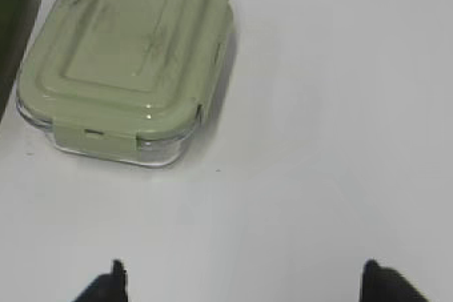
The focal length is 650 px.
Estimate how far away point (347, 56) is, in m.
0.473
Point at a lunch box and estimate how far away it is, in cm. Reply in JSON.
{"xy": [127, 57], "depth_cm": 37.6}
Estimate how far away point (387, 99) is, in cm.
45.3
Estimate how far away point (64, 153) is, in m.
0.408
